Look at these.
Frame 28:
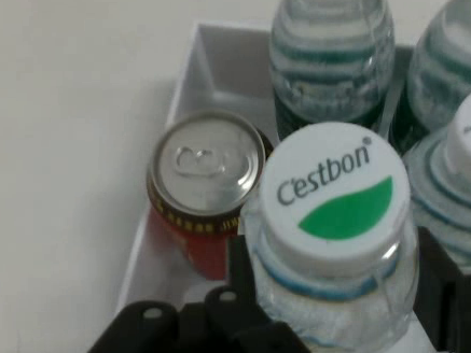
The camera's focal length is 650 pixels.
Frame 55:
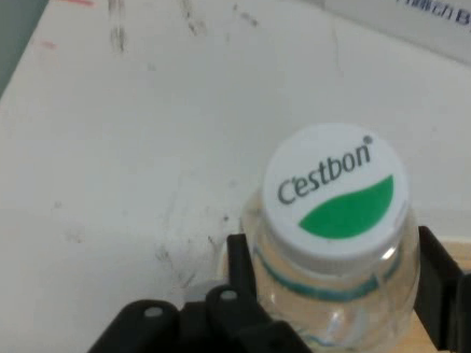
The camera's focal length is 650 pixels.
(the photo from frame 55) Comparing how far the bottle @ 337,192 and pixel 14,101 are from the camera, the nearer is the bottle @ 337,192.
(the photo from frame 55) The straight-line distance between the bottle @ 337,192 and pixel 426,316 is 4.5 cm.
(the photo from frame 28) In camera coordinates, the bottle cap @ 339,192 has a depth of 15.4 cm.
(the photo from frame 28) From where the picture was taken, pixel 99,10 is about 48.4 cm away.
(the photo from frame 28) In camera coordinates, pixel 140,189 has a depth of 42.8 cm.
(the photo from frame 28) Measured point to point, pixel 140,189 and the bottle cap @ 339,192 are 28.7 cm apart.
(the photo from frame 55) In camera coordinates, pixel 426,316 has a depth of 17.2 cm.
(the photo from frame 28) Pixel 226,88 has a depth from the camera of 43.1 cm.
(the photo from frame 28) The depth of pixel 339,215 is 15.2 cm.
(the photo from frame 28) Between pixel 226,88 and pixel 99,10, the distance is 12.6 cm.
